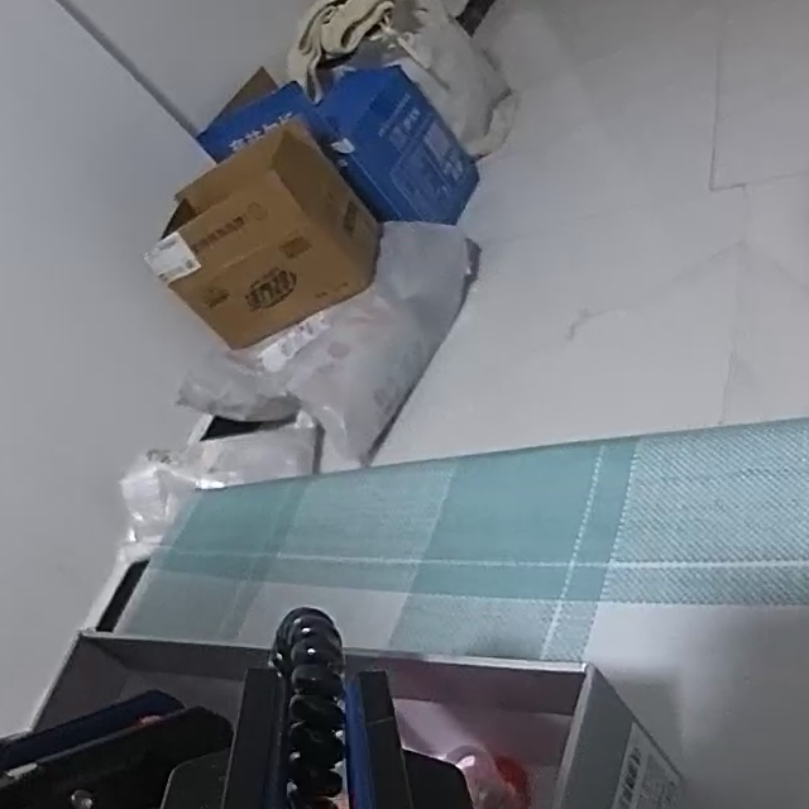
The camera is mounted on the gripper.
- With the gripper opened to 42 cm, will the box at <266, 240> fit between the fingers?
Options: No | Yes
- Yes
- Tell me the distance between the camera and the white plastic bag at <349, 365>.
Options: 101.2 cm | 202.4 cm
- 101.2 cm
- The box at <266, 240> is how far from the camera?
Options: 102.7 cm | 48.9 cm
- 102.7 cm
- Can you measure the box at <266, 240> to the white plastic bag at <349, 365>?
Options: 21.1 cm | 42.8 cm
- 21.1 cm
